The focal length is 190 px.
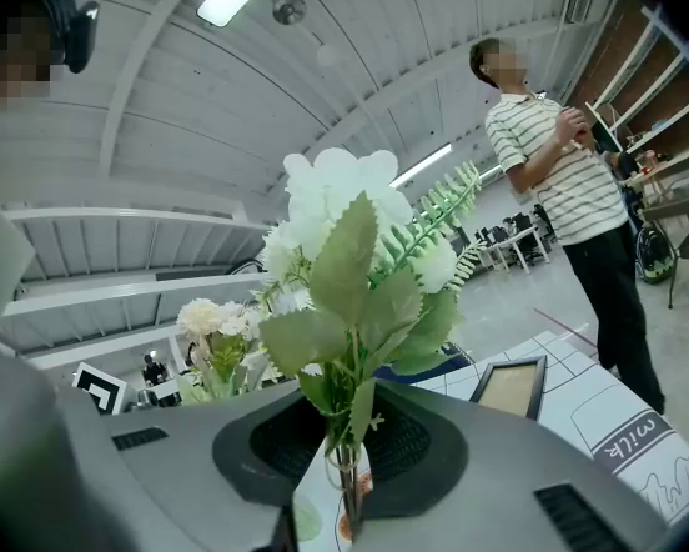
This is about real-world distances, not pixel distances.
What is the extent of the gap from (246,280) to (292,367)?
45.43 inches

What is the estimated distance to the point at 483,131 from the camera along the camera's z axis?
2778 millimetres

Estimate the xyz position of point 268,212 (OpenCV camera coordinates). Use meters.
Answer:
(-1.038, -0.877, 2.442)

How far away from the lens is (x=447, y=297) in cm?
10.0

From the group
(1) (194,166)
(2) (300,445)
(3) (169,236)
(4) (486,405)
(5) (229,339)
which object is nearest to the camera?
(2) (300,445)

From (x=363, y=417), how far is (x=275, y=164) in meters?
2.641

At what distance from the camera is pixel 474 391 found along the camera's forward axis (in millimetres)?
262

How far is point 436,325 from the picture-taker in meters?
0.100

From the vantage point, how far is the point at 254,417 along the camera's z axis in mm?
54

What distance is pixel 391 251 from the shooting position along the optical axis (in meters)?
0.094

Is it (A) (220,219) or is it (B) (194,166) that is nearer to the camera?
(A) (220,219)

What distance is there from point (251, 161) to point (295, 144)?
21.58 inches

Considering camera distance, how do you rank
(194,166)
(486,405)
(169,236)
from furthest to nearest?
1. (194,166)
2. (169,236)
3. (486,405)

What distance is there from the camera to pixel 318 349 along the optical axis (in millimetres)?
75

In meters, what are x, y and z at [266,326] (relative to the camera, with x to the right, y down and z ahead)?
(-0.031, 0.020, 0.071)

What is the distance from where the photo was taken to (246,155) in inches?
69.43

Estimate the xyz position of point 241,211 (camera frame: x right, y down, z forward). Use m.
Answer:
(-1.188, -0.754, 1.975)

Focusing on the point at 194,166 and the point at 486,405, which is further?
the point at 194,166

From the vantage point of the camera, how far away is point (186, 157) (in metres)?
1.365

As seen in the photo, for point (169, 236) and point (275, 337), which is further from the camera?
point (169, 236)

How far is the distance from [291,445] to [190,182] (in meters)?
2.447

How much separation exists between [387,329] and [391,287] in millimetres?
19

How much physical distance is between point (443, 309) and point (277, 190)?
9.177ft
